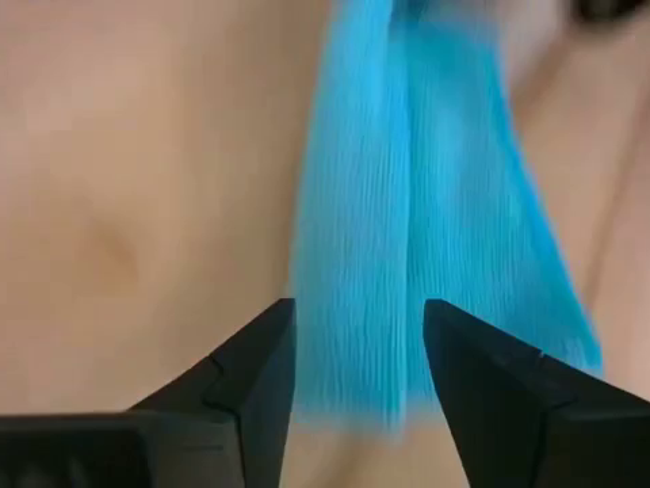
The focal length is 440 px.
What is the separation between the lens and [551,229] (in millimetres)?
203

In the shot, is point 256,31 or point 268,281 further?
point 256,31

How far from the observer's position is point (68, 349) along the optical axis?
0.456ft

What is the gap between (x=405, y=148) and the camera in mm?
191

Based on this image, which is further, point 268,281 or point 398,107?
point 398,107

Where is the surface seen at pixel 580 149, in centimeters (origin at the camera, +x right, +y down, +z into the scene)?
(13.9, -5.1, 23.5)

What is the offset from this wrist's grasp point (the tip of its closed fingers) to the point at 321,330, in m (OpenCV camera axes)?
(-0.013, 0.011, 0.041)

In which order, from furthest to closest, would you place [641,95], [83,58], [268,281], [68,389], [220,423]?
[641,95] > [83,58] > [268,281] > [68,389] > [220,423]

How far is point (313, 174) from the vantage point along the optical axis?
0.179 metres

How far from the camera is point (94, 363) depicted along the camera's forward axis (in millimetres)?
139

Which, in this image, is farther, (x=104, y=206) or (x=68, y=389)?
(x=104, y=206)

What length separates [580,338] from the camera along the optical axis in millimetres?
170

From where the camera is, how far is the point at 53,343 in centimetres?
13.9

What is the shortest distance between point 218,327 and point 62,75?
0.132 meters

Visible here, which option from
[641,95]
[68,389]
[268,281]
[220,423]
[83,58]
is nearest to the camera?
[220,423]

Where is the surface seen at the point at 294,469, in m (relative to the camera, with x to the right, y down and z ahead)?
(-0.009, 0.070, 0.136)

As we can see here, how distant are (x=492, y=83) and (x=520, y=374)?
20.3cm

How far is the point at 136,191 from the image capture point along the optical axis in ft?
0.557

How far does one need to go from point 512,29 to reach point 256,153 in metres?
0.201

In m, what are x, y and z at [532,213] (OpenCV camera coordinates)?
(0.093, -0.014, 0.195)

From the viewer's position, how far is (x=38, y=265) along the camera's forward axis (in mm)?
149

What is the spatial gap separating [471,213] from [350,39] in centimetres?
9.7

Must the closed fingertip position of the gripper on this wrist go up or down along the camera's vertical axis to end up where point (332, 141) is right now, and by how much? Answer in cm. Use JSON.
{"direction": "up", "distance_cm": 6.1}

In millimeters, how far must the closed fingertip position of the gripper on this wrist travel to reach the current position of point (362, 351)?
42

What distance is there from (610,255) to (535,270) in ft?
0.173

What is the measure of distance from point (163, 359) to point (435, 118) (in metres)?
0.157

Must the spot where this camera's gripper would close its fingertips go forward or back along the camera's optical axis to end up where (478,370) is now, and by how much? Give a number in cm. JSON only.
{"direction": "back", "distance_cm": 3.2}
